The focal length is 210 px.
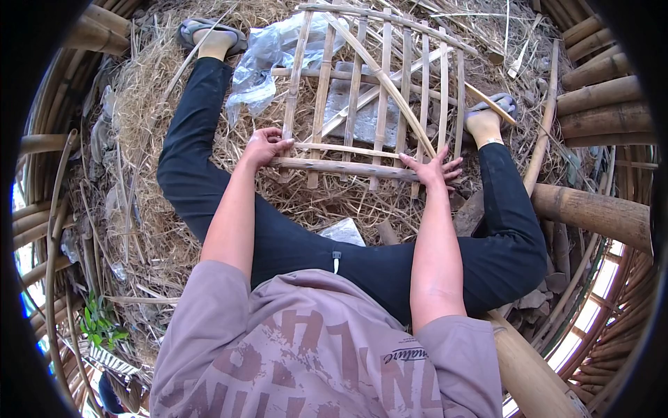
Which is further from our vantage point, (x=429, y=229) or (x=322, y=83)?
(x=322, y=83)

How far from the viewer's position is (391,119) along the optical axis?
19.14 inches

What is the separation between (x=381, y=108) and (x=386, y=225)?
295 millimetres

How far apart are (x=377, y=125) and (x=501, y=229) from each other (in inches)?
14.55

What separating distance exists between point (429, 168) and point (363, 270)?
27.6 cm

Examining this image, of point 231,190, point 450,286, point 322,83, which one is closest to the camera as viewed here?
point 450,286

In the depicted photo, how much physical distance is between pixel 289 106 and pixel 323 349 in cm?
48.2

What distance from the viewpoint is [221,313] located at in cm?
20.6

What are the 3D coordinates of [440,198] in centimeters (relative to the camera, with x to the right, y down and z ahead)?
(20.3, -3.5, 39.5)

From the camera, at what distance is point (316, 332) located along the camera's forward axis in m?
0.22

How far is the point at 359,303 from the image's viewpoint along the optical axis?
0.33 metres

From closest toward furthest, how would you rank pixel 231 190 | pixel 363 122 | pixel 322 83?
pixel 231 190 → pixel 322 83 → pixel 363 122

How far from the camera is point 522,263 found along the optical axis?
0.28 meters

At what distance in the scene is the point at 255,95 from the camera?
1.627 ft

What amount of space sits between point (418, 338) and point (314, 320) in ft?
0.47

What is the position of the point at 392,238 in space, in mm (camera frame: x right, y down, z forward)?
(140, 61, 553)

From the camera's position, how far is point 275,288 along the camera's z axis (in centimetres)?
32.7

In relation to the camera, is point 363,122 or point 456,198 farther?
point 456,198

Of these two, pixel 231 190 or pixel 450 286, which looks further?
pixel 231 190

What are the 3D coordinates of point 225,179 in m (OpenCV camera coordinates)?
(-0.236, -0.076, 0.394)

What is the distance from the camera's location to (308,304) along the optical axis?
0.27 metres

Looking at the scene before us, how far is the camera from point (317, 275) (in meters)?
0.34

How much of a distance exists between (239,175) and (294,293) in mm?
241
